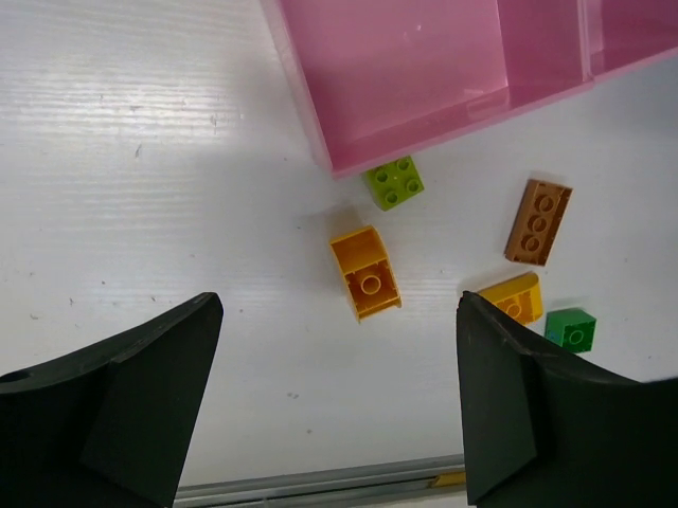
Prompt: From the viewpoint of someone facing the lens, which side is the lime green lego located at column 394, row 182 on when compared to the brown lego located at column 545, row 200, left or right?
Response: right

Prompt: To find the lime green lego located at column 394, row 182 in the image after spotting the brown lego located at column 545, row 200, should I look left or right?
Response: left

